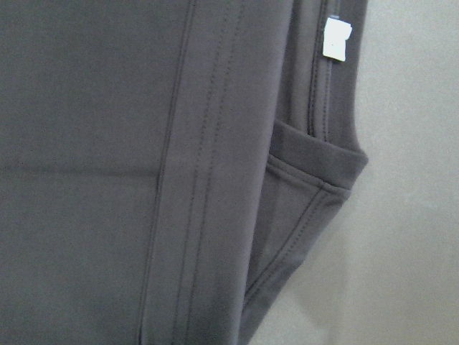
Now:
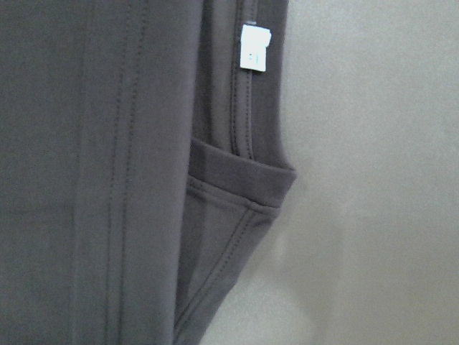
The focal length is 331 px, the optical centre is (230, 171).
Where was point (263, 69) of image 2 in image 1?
[343, 59]
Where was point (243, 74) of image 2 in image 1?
[324, 62]
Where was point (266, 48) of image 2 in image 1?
[346, 41]
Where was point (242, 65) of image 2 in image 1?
[324, 54]
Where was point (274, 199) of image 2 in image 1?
[345, 181]
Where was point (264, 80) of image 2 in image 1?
[343, 69]
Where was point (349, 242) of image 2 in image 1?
[411, 231]
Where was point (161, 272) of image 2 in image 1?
[239, 241]
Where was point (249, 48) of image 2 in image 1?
[331, 39]
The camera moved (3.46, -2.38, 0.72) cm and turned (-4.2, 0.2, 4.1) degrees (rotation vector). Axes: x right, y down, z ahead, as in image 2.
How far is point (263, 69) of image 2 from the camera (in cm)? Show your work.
In image 1: (343, 59)
Lens distortion: small
Corrected for the turn = (343, 59) rotated by (4.2, -0.2, -4.1) degrees = (336, 23)
Parallax in x = 336 - 263 = 73 px
Pixels from centre = 336 - 230 = 106 px
Depth = (focal length * move right - pixels from centre * move ahead) / parallax = (331 * 3.46 - 106 * 0.72) / 73 = (1145.26 - 76.32) / 73 = 1068.94 / 73 = 14.6 cm
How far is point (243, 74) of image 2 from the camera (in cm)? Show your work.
In image 1: (324, 62)
Lens distortion: small
Corrected for the turn = (324, 62) rotated by (4.2, -0.2, -4.1) degrees = (316, 28)
Parallax in x = 316 - 243 = 73 px
Pixels from centre = 316 - 230 = 86 px
Depth = (focal length * move right - pixels from centre * move ahead) / parallax = (331 * 3.46 - 86 * 0.72) / 73 = (1145.26 - 61.92) / 73 = 1083.34 / 73 = 14.8 cm
